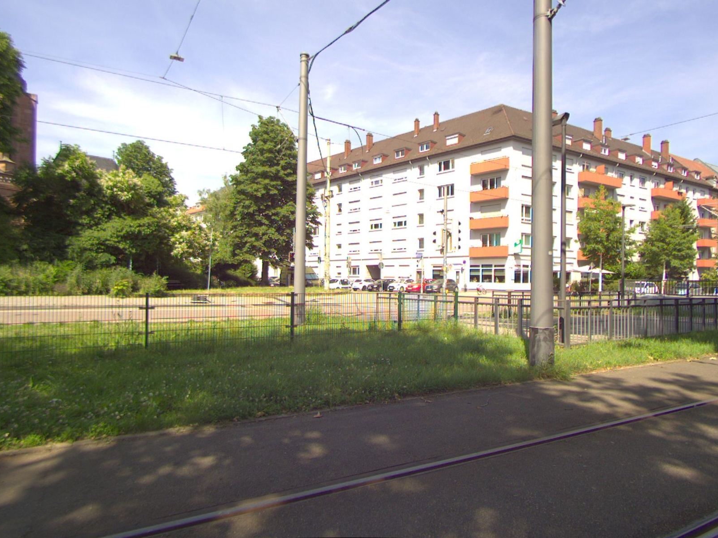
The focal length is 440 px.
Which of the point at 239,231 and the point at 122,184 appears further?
the point at 239,231

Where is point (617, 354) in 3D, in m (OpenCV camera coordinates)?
(4.41, 1.41, 7.62)

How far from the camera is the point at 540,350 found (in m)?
6.57

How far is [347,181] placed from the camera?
208ft

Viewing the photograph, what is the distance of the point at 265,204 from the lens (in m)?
41.3

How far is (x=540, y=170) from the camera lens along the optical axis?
22.2 feet

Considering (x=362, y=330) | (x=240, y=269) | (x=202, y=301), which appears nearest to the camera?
(x=362, y=330)

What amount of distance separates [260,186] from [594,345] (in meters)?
35.2

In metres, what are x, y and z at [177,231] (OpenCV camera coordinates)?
(-12.87, -2.56, 31.13)

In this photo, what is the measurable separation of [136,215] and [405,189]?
33.9m

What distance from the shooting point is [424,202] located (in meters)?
53.2

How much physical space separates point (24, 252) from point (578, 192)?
52638 millimetres

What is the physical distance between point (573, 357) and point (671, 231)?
145 ft

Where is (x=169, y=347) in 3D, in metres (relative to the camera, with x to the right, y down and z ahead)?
(-3.25, 1.30, 7.50)

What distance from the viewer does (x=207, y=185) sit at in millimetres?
56665

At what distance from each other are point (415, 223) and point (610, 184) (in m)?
24.2

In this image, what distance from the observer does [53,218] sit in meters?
32.8

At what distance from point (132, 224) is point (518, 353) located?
2750 cm

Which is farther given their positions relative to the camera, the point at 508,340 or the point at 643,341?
the point at 643,341

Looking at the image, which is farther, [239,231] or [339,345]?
[239,231]

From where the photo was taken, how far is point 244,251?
40640 millimetres

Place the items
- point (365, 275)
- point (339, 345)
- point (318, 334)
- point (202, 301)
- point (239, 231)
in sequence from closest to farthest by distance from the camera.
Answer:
point (339, 345) < point (318, 334) < point (202, 301) < point (239, 231) < point (365, 275)

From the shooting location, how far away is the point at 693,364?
759 centimetres
